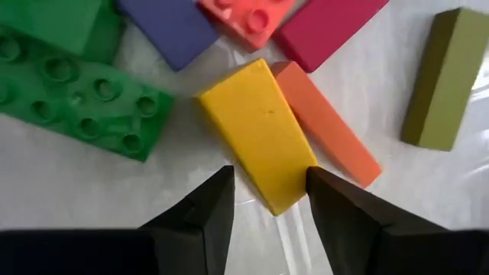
If we drive the gripper forward 3 cm, do the fingertips go past the point where they'd be even with the orange bar? Write 1 for yes and 0 for no.
Answer:
1
To narrow the gripper's gap from the studded green plate seen at [77, 103], is a move to the left or to the right needed?
Answer:
left
Would the gripper be moving toward the orange bar if it shifted to the right? Write 1 for yes and 0 for no.
Answer:
1
